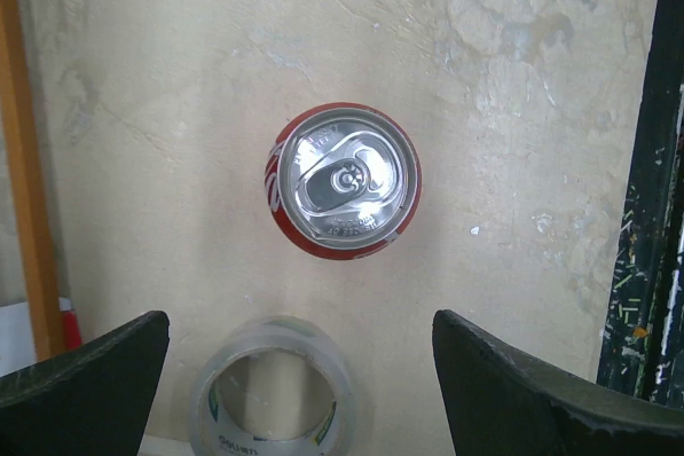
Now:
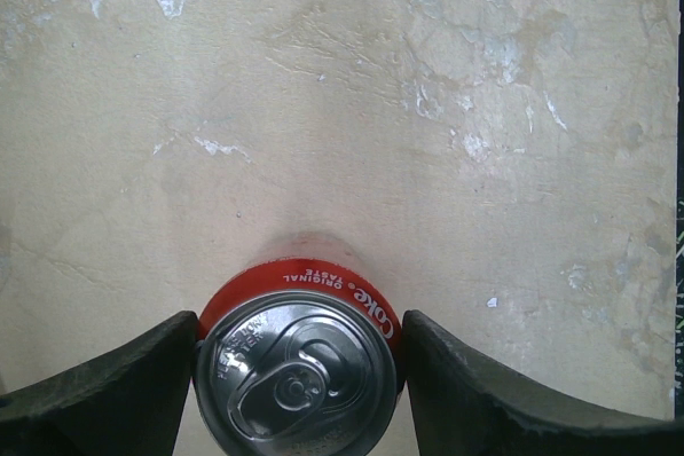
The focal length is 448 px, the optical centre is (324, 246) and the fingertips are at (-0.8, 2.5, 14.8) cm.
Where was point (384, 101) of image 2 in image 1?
[420, 53]
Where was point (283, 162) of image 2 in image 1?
[333, 84]
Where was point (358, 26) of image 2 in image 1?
out of view
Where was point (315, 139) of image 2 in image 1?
[361, 71]
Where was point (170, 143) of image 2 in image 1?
[246, 50]
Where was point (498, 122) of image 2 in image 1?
[504, 88]
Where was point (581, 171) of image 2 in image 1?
[560, 140]
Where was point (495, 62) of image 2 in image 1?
[510, 42]
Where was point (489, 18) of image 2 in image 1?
[511, 8]
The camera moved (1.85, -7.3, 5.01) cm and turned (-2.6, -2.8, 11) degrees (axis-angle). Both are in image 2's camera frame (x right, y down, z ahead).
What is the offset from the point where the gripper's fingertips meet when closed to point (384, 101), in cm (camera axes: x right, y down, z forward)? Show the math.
Match in image 1: (420, 53)
Lens distortion: small
Without the rotation = (420, 53) rotated by (2.6, 2.8, -11) degrees = (403, 9)
Shift in y = 9 - 101 = -92 px
Pixels from centre = 9 - 246 = -237 px
Depth = (focal length * move down - pixels from centre * move ahead) / shift = (448 * (-7.3) - (-237) * 5.01) / (-92) = (-3270.4 - (-1187.37)) / (-92) = -2083.03 / (-92) = 22.6 cm
Right of the camera = (x - centre x) * depth / focal length = (384 - 324) * 22.6 / 448 = 3.0 cm
Down from the camera = (y - centre y) * depth / focal length = (101 - 246) * 22.6 / 448 = -7.3 cm
Offset = (right, down, depth) - fingertips = (3.0, -7.3, 22.6) - (-0.8, 2.5, 14.8) = (3.8, -9.8, 7.8) cm
If I closed now, would that point be between the fingertips? no
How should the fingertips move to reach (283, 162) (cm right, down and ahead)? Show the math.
Match in image 1: (333, 84)
Lens distortion: small
Without the rotation = (333, 84) rotated by (2.6, 2.8, -11) degrees = (322, 60)
Shift in y = 60 - 162 = -102 px
Pixels from centre = 60 - 246 = -186 px
Depth = (focal length * move down - pixels from centre * move ahead) / shift = (448 * (-7.3) - (-186) * 5.01) / (-102) = (-3270.4 - (-931.86)) / (-102) = -2338.54 / (-102) = 22.9 cm
Right of the camera = (x - centre x) * depth / focal length = (283 - 324) * 22.9 / 448 = -2.1 cm
Down from the camera = (y - centre y) * depth / focal length = (162 - 246) * 22.9 / 448 = -4.3 cm
Offset = (right, down, depth) - fingertips = (-2.1, -4.3, 22.9) - (-0.8, 2.5, 14.8) = (-1.3, -6.8, 8.1) cm
If I closed now, would that point be between the fingertips? no
